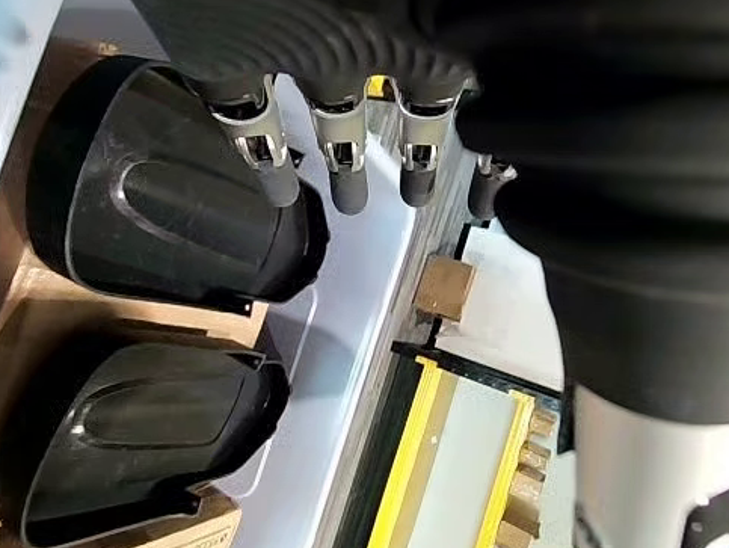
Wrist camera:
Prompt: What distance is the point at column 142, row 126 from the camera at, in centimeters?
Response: 29.3 centimetres

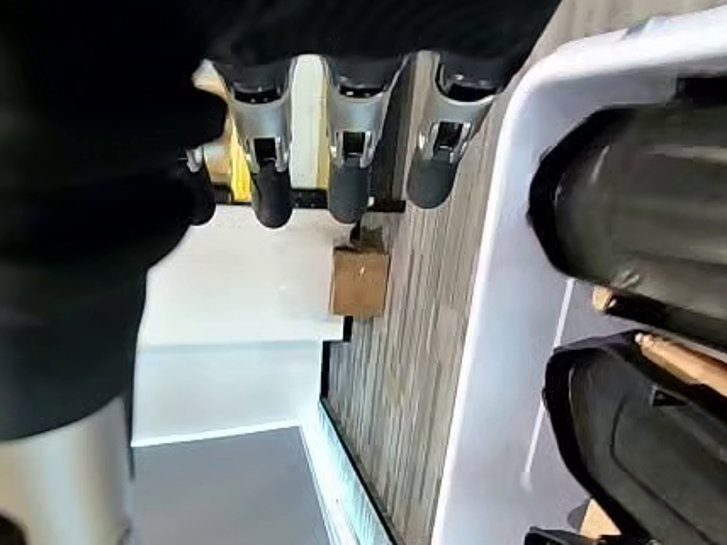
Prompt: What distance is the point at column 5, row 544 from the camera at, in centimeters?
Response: 5.7 centimetres

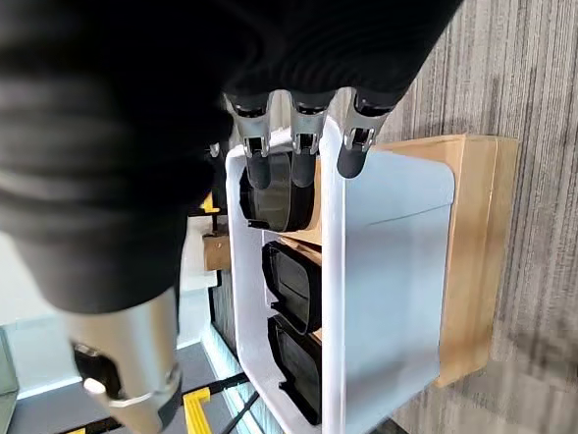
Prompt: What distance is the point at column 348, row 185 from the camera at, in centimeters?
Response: 33.0 centimetres

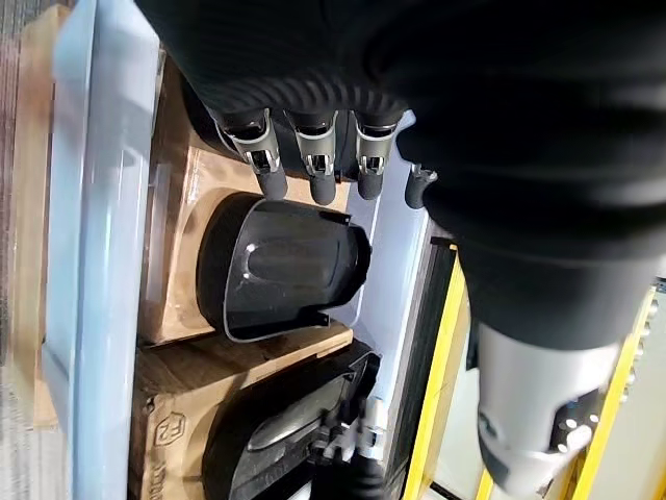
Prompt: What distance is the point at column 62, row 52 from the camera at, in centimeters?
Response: 31.4 centimetres

